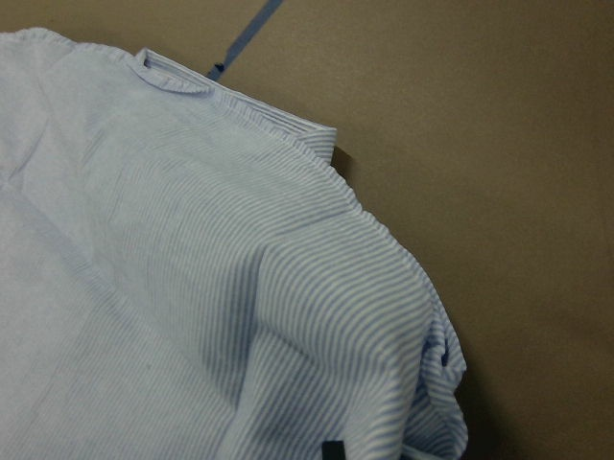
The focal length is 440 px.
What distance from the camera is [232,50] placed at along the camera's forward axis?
275 mm

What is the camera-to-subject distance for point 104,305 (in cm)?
24.8

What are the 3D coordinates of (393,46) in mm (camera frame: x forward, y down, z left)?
(231, -95, -45)

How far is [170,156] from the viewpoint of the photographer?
225 mm

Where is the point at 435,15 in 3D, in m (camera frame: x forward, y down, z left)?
(0.227, -0.109, -0.065)

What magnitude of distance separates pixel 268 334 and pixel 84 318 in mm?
139

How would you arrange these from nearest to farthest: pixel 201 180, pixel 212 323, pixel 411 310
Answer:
1. pixel 411 310
2. pixel 212 323
3. pixel 201 180

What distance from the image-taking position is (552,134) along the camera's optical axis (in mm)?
189

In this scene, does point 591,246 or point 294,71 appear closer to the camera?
point 591,246

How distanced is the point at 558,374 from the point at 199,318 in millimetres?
141

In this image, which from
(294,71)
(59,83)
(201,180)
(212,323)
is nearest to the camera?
(212,323)

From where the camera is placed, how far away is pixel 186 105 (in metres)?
0.253

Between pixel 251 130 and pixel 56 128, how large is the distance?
0.493 ft

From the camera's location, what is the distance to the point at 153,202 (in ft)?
0.695

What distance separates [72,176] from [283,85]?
0.467 feet

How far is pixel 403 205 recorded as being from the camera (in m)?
0.207

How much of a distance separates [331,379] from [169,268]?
8.6 cm

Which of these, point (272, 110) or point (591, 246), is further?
point (272, 110)

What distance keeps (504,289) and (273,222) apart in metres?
0.097

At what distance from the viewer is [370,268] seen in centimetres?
16.3

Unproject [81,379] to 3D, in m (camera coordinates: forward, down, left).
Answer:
(0.239, 0.082, 0.123)

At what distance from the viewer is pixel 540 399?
16.6cm

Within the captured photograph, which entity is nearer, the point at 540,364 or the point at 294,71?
the point at 540,364
